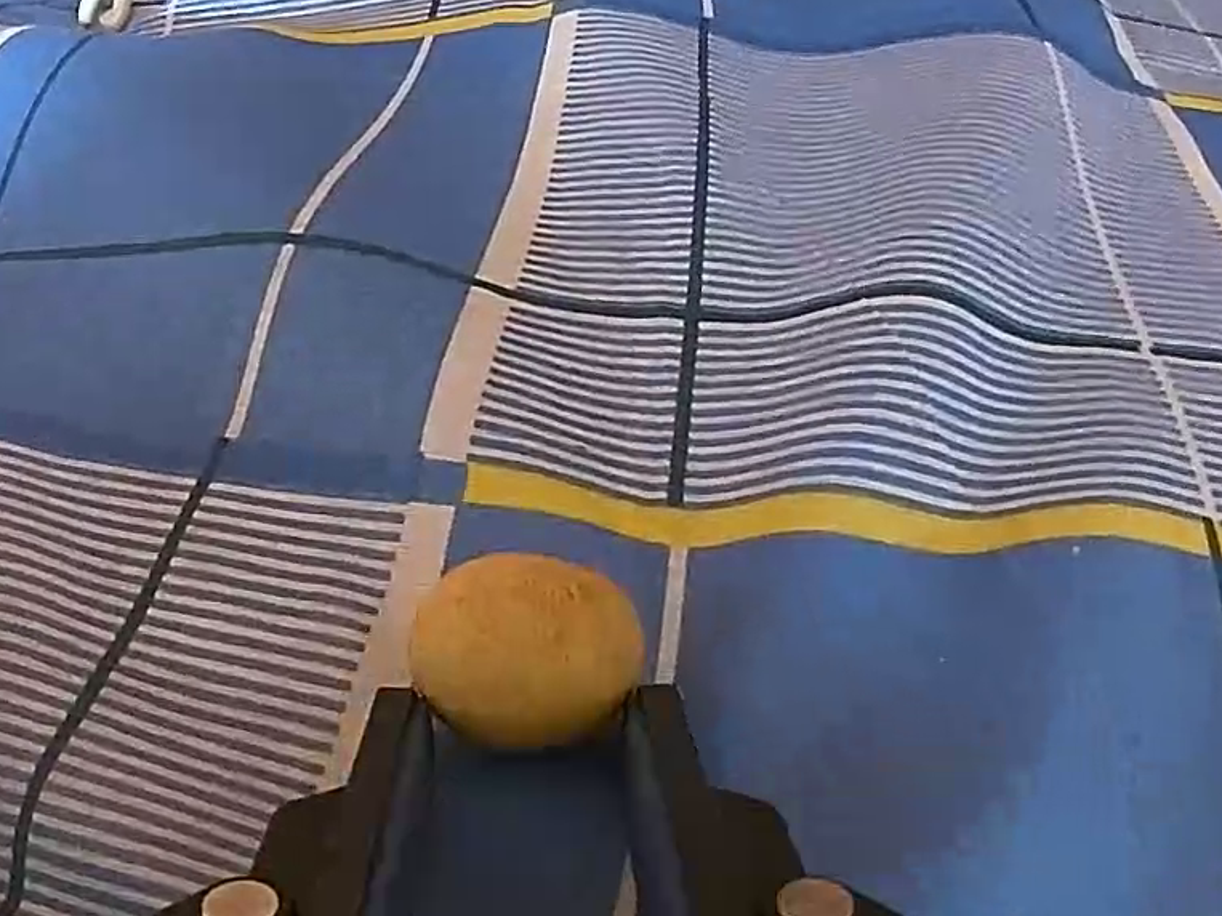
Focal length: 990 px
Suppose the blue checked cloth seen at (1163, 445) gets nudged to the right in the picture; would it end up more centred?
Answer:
No
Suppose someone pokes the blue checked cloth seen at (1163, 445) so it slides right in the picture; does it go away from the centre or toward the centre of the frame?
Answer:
Away from the centre
